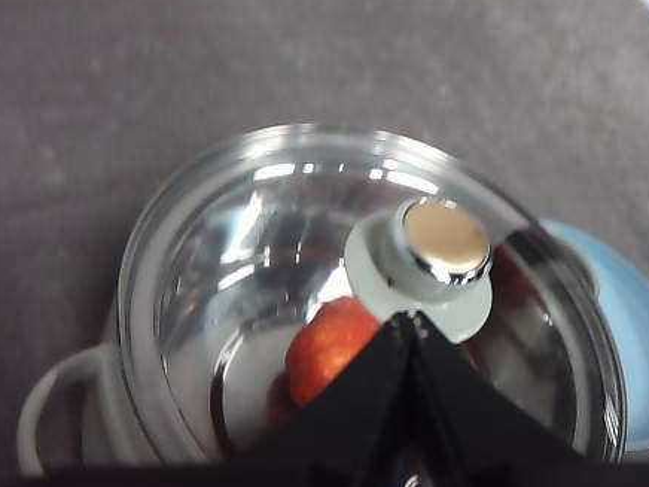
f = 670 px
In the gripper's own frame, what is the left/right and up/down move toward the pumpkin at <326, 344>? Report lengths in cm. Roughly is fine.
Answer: left by 4 cm; down by 11 cm
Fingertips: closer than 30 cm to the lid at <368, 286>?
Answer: yes
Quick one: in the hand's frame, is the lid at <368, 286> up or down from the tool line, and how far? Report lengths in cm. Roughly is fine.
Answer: down by 6 cm
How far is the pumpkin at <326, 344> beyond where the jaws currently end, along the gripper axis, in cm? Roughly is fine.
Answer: 17 cm
